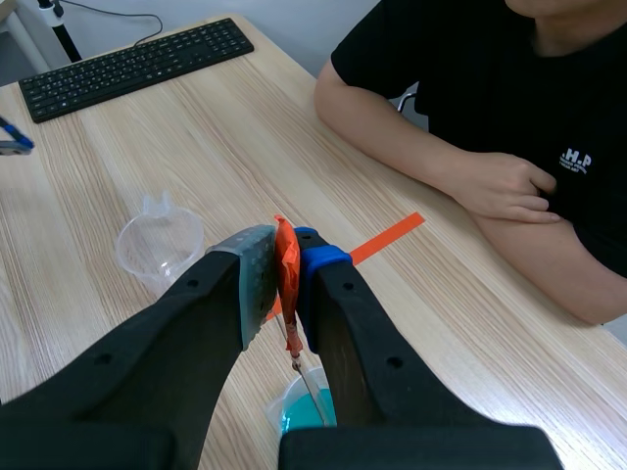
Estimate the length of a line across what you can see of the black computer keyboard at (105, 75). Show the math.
True span ~ 41.4 cm
Edge pixels: (26, 102), (240, 31)
Apparent span = sqrt((240 - 26)**2 + (102 - 31)**2) = 225 px
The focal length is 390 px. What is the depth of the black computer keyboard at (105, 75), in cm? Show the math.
Distance = focal length * true span / apparent span = 390 * 41.4 / 225 = 71.8 cm
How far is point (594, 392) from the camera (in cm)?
42.0
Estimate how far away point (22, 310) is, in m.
0.47
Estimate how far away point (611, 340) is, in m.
0.45
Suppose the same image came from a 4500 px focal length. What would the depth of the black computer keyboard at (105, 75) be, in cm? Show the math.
Distance = focal length * true span / apparent span = 4500 * 41.4 / 225 = 828.0 cm
